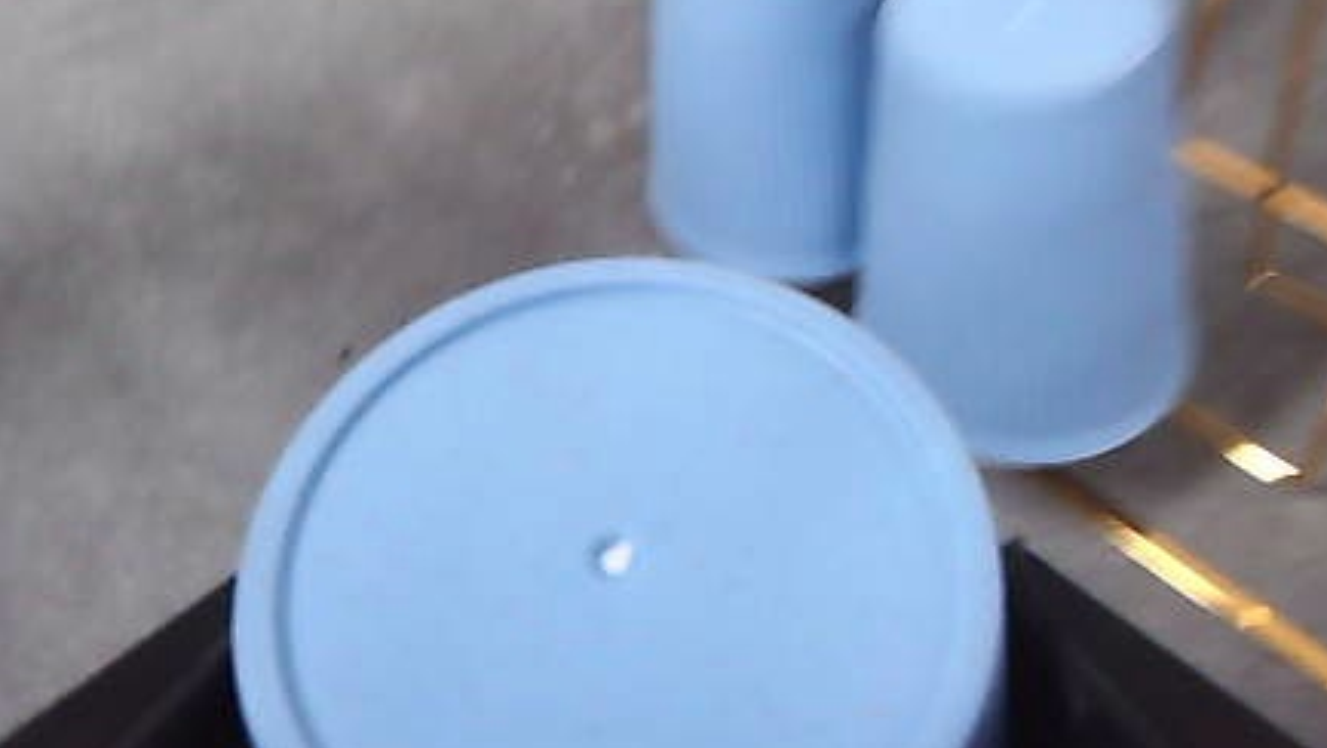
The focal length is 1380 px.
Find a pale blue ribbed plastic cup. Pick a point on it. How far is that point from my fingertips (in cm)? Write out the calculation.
Where the fingertips would meet: at (642, 603), depth ≈ 12.3 cm
Pale blue ribbed plastic cup: at (1025, 277), depth ≈ 29.2 cm
Ahead = object depth − fingertip depth = 29.2 − 12.3 = 16.9 cm
Right of the fingertips ≈ 8.2 cm
Down from the fingertips ≈ -2.8 cm
Total distance = √(ahead² + right² + down²) = √(16.9² + 8.2² + (-2.8)²) = 19.0 cm
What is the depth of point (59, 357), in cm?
46.3
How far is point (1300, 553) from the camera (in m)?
0.349
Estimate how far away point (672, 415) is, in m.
0.104
